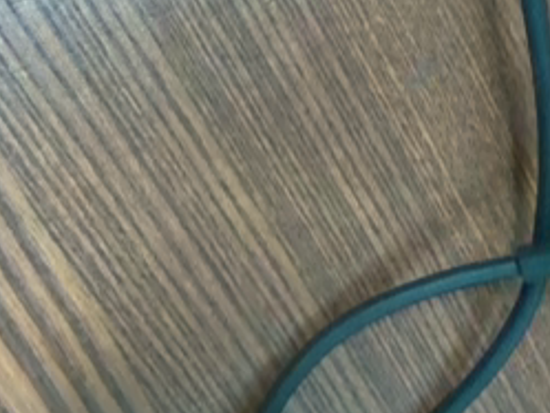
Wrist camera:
Question: Distance of pixel <436, 215> from the lens?
Answer: ~0.137 m

Question: the depth at pixel <171, 149>?
Answer: ~0.125 m

Question: Is pixel <471, 179> less than 0.32 m away from where the picture was taken? Yes or no?
Answer: yes

Question: What's the distance from my viewpoint to pixel <248, 155>?
Answer: ~0.128 m

Question: How far does pixel <140, 32> sit from pixel <171, 149>?
Answer: ~0.020 m

Question: Please estimate how far pixel <244, 184> lies from pixel <471, 179>.
Answer: ~0.045 m

Question: Report the depth value at pixel <235, 197>.
Answer: ~0.128 m

Question: How far is pixel <140, 32> from where the picture was taken?
Answer: ~0.121 m

